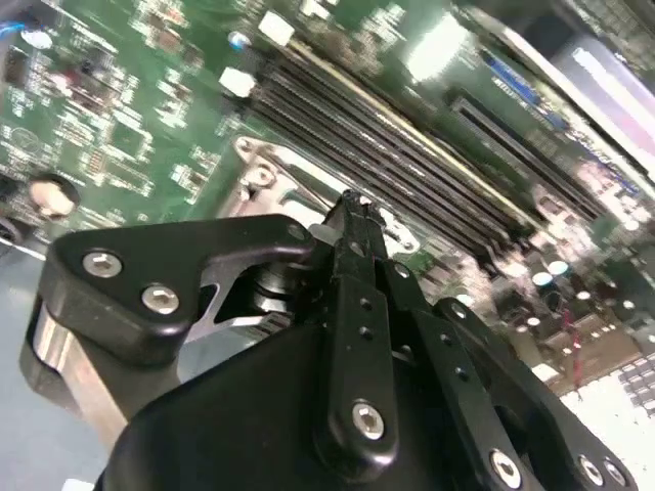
From where this photo was taken, how far away is the socket seen at (268, 169)?
(A) 731 mm (B) 362 mm (C) 1477 mm (D) 179 mm
D
How far does pixel (308, 73) lie from the point of view of this shot?
(A) 155 mm (B) 74 mm
A
More than 450 mm between the camera and pixel (212, 158)?
(A) Yes (B) No
B
Depth of pixel (647, 247) from the viewer?
(A) 200 mm (B) 425 mm
A
Camera-to-pixel (270, 147) range?
(A) 177 mm (B) 84 mm (C) 19 mm (D) 40 mm
A
distance camera pixel (536, 207)
(A) 189 mm (B) 134 mm
A
the depth at pixel (406, 158)?
(A) 92 mm (B) 174 mm (C) 49 mm (D) 329 mm
B
